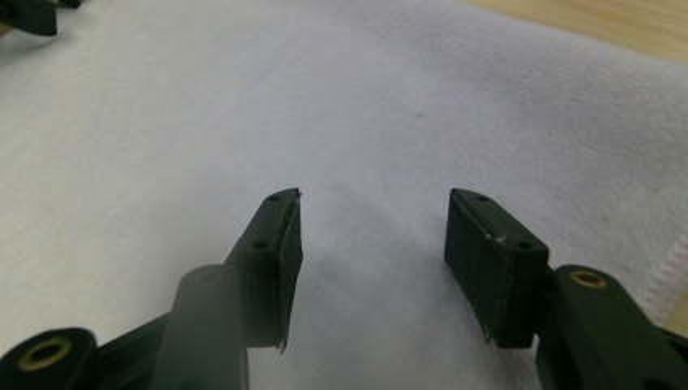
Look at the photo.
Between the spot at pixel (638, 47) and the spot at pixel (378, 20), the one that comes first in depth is the spot at pixel (638, 47).
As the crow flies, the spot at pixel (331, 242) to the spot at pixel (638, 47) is 6 inches.
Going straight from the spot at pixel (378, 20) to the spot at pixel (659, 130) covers 5 inches.
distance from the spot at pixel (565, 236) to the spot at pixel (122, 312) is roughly 6 inches
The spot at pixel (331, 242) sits 5 inches from the camera.
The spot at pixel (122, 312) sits 5 inches from the camera.
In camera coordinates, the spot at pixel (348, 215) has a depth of 5 inches.
